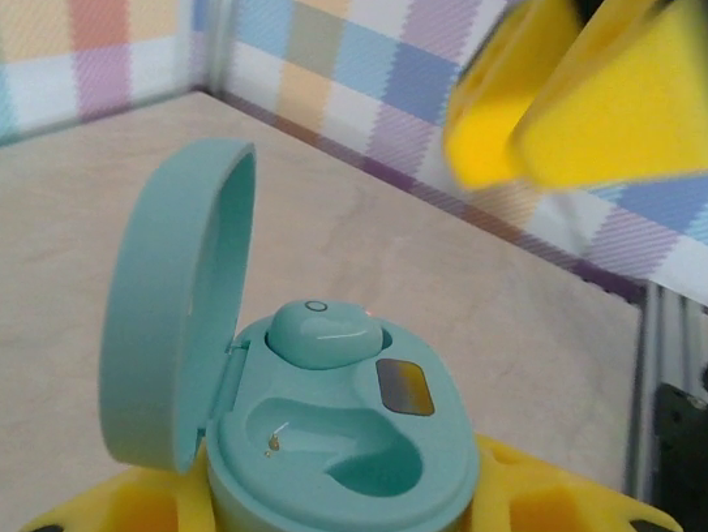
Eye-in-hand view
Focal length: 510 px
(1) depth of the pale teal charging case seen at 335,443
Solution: 7.6 cm
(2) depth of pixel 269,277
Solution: 50.6 cm
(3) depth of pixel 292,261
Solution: 53.4 cm
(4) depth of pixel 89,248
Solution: 47.0 cm
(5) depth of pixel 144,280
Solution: 4.8 cm
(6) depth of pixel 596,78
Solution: 10.0 cm
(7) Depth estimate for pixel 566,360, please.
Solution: 52.1 cm
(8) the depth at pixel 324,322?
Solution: 8.9 cm
